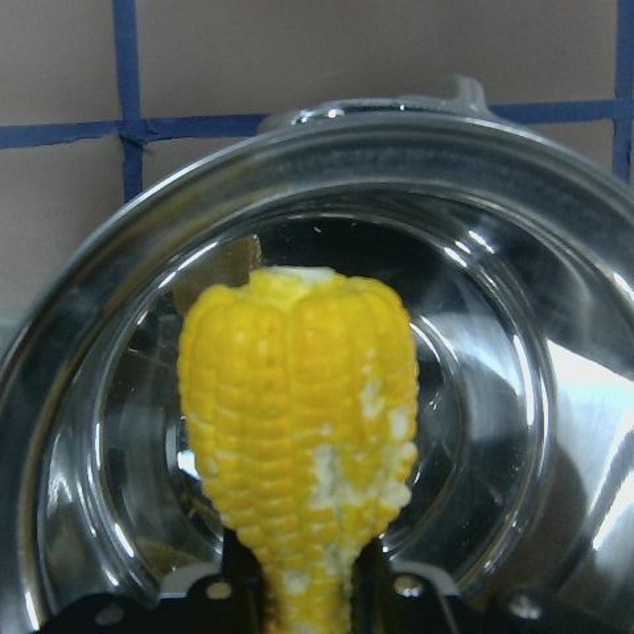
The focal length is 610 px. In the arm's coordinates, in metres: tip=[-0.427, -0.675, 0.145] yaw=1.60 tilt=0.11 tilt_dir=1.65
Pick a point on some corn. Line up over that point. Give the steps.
Corn: pixel (297, 359)
Where the gripper would land: (294, 539)
Error right in the image ≈ -0.005 m
Error up in the image ≈ 0.055 m
Image right, in the arm's axes = (cos(yaw), sin(yaw)) = (cos(1.60), sin(1.60)) = (-0.029, 1.000)
Image up, in the arm's axes = (-sin(yaw), cos(yaw)) = (-1.000, -0.029)
Move = error right · image right + error up · image up = -0.005 · (-0.029, 1.000) + 0.055 · (-1.000, -0.029) = (-0.055, -0.007) m
Target = tip + move = (-0.427, -0.675) + (-0.055, -0.007) = (-0.482, -0.682) m
Length of the move = √((-0.055)² + (-0.007)²) = 0.055 m
Lined up to begin with (within 0.02 m)? 0.055 ≥ 0.02, so no
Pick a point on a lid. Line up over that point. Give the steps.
Lid: pixel (470, 245)
Where the gripper would land: (294, 539)
Error right in the image ≈ 0.084 m
Error up in the image ≈ 0.077 m
Image right, in the arm's axes = (cos(yaw), sin(yaw)) = (cos(1.60), sin(1.60)) = (-0.029, 1.000)
Image up, in the arm's axes = (-sin(yaw), cos(yaw)) = (-1.000, -0.029)
Move = error right · image right + error up · image up = 0.084 · (-0.029, 1.000) + 0.077 · (-1.000, -0.029) = (-0.079, 0.082) m
Target = tip + move = (-0.427, -0.675) + (-0.079, 0.082) = (-0.506, -0.593) m
Length of the move = √((-0.079)² + 0.082²) = 0.114 m
Lined up to begin with (within 0.02 m)? 0.114 ≥ 0.02, so no
